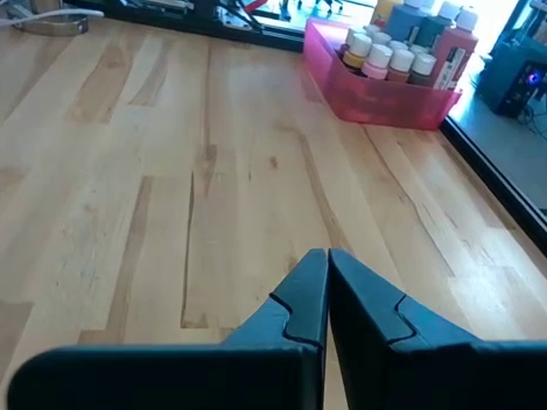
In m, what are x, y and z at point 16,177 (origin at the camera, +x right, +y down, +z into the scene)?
(-0.208, -0.022, 0.321)

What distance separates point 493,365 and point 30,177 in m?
0.36

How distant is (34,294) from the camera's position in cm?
24.7

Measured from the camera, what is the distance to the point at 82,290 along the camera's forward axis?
0.835 ft

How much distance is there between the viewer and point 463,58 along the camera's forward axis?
0.49 meters

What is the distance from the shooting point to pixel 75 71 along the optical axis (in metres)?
0.48

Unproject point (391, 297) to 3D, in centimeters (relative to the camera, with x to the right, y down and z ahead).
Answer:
(2.3, 1.8, 7.3)

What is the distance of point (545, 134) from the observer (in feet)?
9.89

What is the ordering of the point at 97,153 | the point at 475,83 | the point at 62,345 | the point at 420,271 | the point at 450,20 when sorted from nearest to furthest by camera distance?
the point at 62,345 < the point at 420,271 < the point at 97,153 < the point at 450,20 < the point at 475,83

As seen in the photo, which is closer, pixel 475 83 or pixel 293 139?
pixel 293 139

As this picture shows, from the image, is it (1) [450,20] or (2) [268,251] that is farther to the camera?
(1) [450,20]

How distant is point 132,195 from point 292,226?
0.14 m

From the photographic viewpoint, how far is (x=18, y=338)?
0.22 metres

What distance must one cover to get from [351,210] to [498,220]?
0.590ft

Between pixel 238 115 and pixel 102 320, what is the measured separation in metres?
0.30

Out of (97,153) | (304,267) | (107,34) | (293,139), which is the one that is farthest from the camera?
(107,34)

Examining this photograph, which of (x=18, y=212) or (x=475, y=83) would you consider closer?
(x=18, y=212)

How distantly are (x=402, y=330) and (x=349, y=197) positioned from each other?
1.095 ft

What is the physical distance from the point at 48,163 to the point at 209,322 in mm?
208

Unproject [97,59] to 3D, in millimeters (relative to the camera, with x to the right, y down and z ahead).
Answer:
(-232, -192, 515)

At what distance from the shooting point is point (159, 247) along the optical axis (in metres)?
0.29

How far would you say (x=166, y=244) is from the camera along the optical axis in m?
0.30

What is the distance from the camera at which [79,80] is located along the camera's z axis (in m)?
0.46
